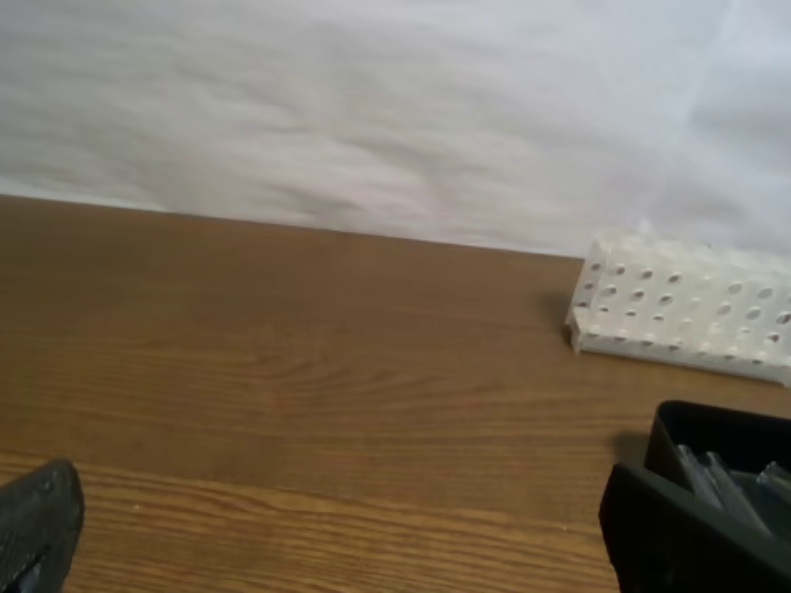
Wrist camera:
What is the fingertip distance to the tray at (679, 432) in inches? -> 13.0 inches
